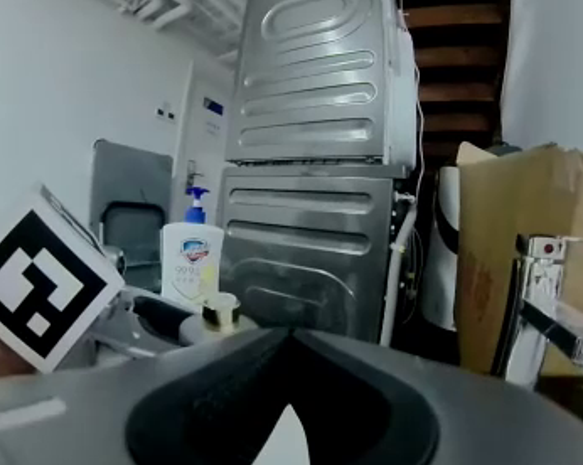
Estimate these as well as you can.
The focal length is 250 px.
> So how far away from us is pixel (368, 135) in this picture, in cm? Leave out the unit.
54.4
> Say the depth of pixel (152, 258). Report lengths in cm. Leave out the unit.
184.0
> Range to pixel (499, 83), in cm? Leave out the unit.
120.4
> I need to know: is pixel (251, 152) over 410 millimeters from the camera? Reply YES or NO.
YES
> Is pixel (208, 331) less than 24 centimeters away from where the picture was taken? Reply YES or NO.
YES
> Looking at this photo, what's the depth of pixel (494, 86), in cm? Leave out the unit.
128.4
